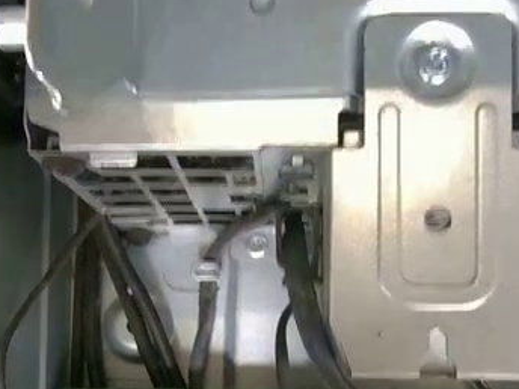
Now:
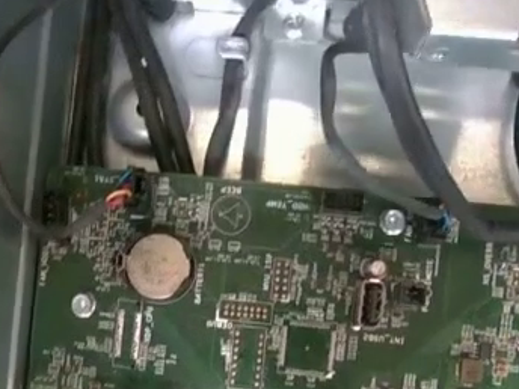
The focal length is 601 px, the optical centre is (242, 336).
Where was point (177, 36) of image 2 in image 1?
[156, 256]
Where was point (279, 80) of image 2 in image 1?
[248, 290]
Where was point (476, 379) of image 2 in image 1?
out of view
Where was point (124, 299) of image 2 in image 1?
out of view
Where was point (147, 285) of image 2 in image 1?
out of view
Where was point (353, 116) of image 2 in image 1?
hidden
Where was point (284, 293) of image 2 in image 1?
out of view
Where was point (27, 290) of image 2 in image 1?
out of view
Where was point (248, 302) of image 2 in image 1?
out of view
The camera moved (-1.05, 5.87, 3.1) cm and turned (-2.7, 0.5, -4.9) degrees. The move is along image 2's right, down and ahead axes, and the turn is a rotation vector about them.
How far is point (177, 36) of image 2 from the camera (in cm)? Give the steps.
Same point in image 1: (156, 256)
Lens distortion: small
Without the rotation = (156, 256) rotated by (2.7, -0.5, 4.9) degrees = (158, 220)
Disparity in y = 220 − 36 = 184 px
Pixels from centre = 220 − 336 = -116 px
Depth = (focal length × move down − pixels from centre × move ahead) / disparity = (601 × 5.87 − (-116) × 3.1) / 184 = (3527.87 − (-359.6)) / 184 = 3887.47 / 184 = 21.1 cm
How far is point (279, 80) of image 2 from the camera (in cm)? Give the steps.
Same point in image 1: (248, 290)
Lens distortion: small
Without the rotation = (248, 290) rotated by (2.7, -0.5, 4.9) degrees = (248, 262)
Disparity in y = 262 − 80 = 182 px
Pixels from centre = 262 − 336 = -74 px
Depth = (focal length × move down − pixels from centre × move ahead) / disparity = (601 × 5.87 − (-74) × 3.1) / 182 = (3527.87 − (-229.4)) / 182 = 3757.27 / 182 = 20.6 cm
